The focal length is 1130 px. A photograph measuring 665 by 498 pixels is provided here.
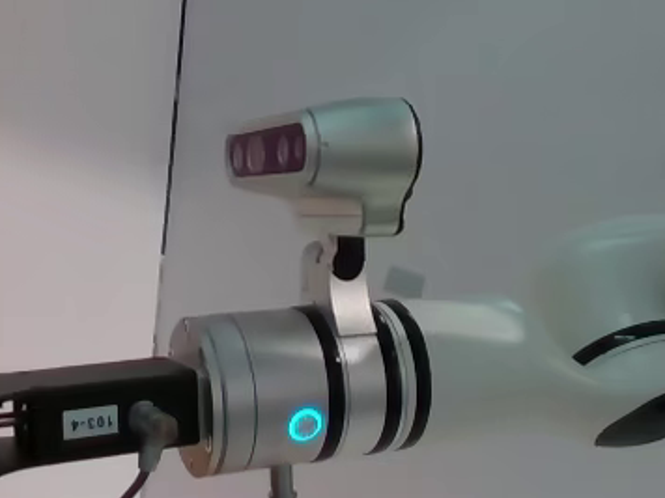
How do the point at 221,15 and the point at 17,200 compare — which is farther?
the point at 221,15

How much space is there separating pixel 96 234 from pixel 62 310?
6.5 centimetres

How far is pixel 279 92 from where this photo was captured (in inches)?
34.95

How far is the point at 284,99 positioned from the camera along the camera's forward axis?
2.907 ft

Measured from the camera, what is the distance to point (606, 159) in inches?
32.17

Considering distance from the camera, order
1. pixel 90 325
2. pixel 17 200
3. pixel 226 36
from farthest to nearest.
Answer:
1. pixel 226 36
2. pixel 90 325
3. pixel 17 200

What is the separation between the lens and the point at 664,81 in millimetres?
813

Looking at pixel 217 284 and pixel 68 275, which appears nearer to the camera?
pixel 68 275

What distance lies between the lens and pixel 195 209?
89.9cm

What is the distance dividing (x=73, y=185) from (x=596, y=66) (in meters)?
0.381

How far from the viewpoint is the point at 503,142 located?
836 mm

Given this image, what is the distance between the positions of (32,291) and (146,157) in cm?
17.5

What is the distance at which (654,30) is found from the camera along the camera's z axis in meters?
0.816

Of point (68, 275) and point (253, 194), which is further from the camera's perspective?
point (253, 194)

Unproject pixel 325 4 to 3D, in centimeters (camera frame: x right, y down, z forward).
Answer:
(-0.5, -19.1, 88.3)

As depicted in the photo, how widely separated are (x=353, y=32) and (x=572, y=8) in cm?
16.5

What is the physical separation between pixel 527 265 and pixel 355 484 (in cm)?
20.4

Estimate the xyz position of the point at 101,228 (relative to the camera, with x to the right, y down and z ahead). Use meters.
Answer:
(-0.164, -0.015, 0.814)

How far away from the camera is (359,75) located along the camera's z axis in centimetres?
87.0

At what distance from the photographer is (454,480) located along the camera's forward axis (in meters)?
0.824

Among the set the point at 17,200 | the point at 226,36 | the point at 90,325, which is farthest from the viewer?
the point at 226,36

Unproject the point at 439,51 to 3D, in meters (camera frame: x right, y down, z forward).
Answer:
(0.081, -0.150, 0.855)
